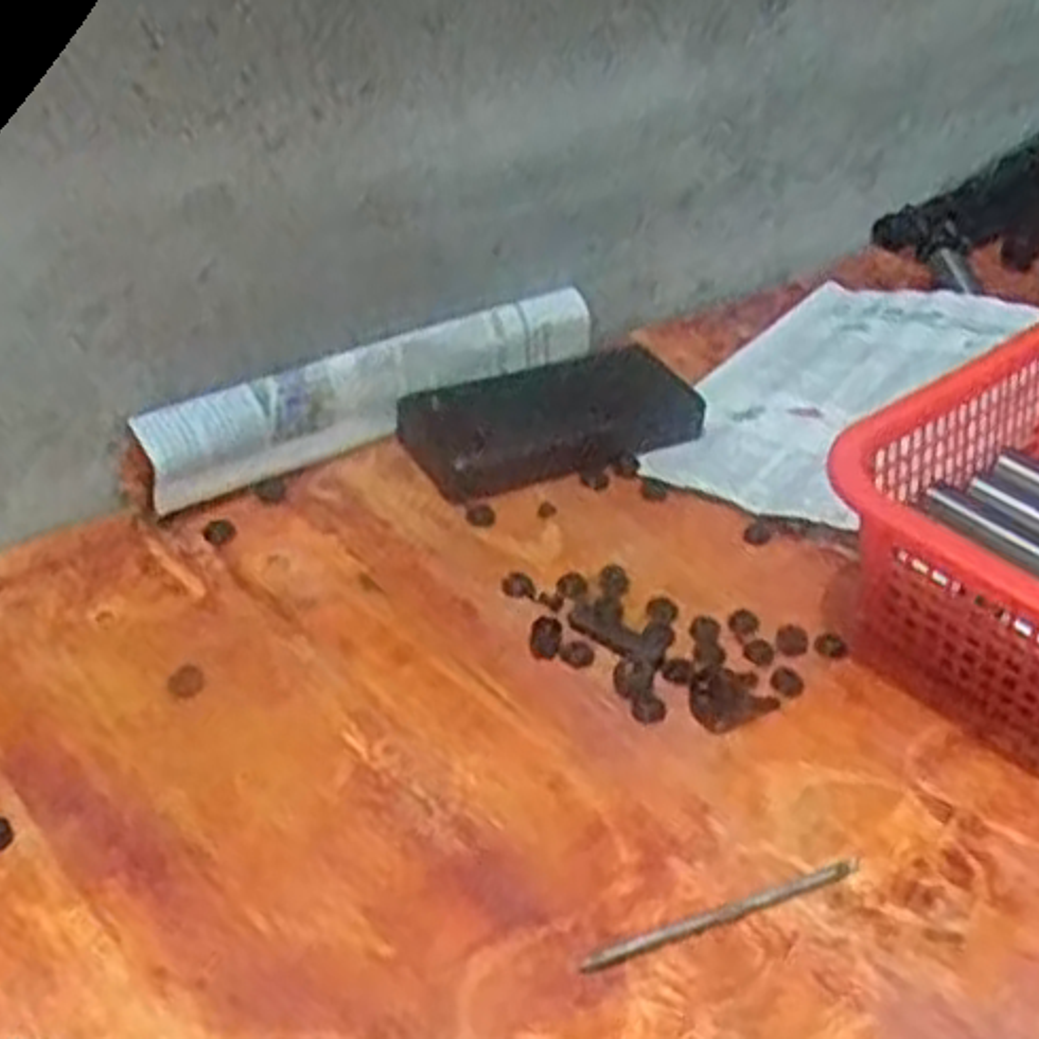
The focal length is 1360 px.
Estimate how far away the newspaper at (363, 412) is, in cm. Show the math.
Edges: (149, 467), (592, 319)
Real size ≈ 24.2 cm
Size in the image = √((592 − 149)² + (467 − 319)²) = 467 px
Depth = focal length × real size ÷ size in the image = 1360 × 24.2 ÷ 467 = 70.5 cm
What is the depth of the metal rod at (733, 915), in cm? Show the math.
Edges: (578, 967), (856, 865)
Real size ≈ 10.8 cm
Size in the image = √((856 − 578)² + (967 − 865)²) = 296 px
Depth = focal length × real size ÷ size in the image = 1360 × 10.8 ÷ 296 = 49.6 cm
